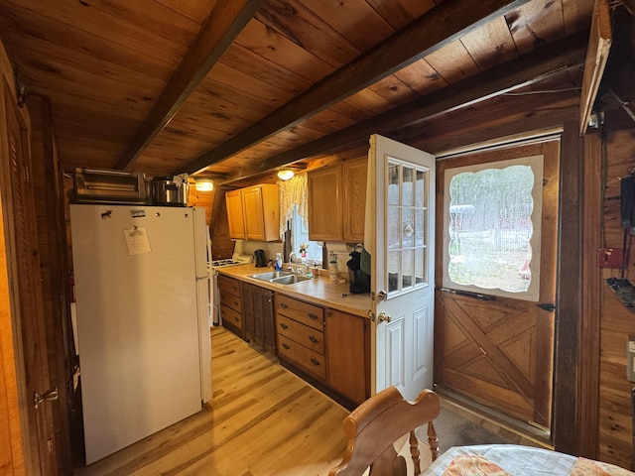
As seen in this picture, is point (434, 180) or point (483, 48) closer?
point (483, 48)

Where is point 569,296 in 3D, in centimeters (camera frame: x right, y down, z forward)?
(148, 34, 150)

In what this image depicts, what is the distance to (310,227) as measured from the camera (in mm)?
2773

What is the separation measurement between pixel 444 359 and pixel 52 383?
2.65 meters

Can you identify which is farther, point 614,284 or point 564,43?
point 614,284

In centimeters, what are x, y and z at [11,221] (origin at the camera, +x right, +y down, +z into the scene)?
(-89, -5, 74)

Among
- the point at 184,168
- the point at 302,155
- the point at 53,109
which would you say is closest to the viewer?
the point at 53,109

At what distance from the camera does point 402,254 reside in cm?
185

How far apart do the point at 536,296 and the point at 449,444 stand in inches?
45.6

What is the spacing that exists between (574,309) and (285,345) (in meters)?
2.25

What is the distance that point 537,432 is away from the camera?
1742 millimetres

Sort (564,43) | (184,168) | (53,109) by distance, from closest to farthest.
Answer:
(564,43) → (53,109) → (184,168)

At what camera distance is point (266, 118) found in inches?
74.0

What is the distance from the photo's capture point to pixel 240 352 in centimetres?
298

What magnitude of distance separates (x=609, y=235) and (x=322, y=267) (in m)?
2.30

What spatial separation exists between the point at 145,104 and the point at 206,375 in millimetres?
2060

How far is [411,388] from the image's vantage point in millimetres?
1955

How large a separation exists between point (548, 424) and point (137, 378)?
2817 millimetres

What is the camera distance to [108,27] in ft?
3.31

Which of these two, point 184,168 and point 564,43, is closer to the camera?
point 564,43

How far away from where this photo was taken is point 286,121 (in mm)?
1688

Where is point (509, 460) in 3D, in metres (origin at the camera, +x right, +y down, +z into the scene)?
(0.64, 0.74, 0.85)

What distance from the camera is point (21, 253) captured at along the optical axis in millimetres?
900
